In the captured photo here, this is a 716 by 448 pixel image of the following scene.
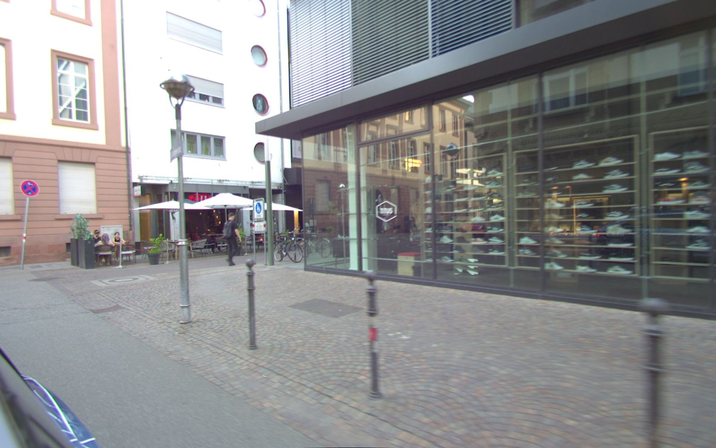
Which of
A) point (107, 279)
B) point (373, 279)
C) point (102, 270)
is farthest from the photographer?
point (102, 270)

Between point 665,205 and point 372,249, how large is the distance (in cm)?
579

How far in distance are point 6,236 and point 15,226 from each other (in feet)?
1.55

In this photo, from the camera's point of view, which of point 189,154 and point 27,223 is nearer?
point 27,223

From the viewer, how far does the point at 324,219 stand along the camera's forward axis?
85.7 feet

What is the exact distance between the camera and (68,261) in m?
15.5

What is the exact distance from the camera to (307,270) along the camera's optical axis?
10.2 meters

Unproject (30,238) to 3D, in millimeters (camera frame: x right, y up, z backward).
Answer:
(-12640, -590, -14622)

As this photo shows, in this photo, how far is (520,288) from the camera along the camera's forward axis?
6350mm

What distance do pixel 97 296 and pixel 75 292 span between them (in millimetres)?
1013

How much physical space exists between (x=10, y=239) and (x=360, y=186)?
14.3 metres

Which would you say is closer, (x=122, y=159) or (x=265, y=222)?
(x=265, y=222)

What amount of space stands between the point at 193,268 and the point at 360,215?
7.29 m

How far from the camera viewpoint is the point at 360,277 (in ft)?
29.2

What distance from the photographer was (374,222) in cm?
934

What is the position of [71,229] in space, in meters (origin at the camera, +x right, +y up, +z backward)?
(-10.50, -0.24, -13.90)

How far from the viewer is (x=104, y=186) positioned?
1647 cm

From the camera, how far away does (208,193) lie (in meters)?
20.0

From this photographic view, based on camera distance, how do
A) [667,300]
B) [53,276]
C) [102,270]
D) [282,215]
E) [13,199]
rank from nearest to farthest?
[667,300] → [53,276] → [102,270] → [13,199] → [282,215]

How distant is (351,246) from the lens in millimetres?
9626

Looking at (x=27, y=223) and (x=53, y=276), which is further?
(x=27, y=223)

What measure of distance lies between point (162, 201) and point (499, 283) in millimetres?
17239

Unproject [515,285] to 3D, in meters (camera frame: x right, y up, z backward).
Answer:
(2.85, -1.06, -6.50)
